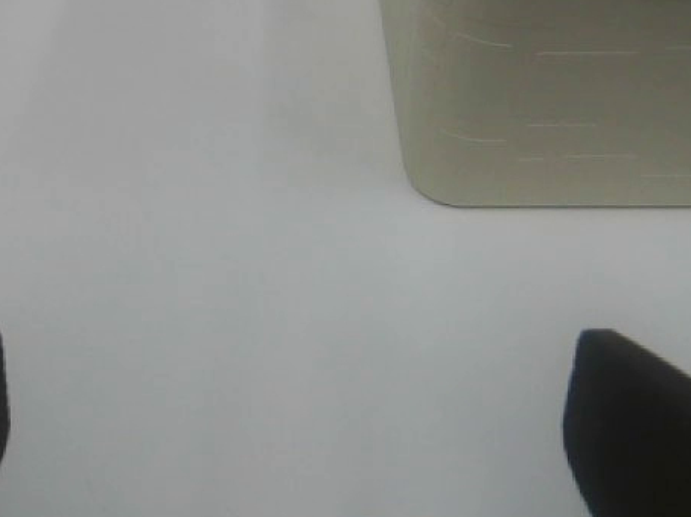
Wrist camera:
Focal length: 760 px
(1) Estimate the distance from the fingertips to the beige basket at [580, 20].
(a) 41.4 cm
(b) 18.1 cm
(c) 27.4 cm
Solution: (c) 27.4 cm
